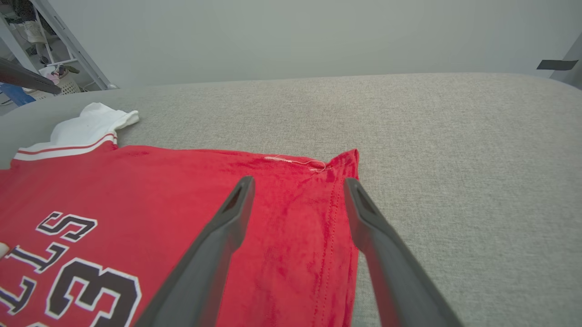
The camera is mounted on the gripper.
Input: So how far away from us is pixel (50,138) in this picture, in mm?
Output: 300 millimeters
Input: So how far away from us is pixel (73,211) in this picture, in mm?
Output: 212 millimeters
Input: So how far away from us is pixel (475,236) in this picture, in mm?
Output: 152 millimeters
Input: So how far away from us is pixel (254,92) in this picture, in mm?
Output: 327 millimeters
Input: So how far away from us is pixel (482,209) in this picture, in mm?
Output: 163 millimeters
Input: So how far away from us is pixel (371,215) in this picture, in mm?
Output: 81 millimeters
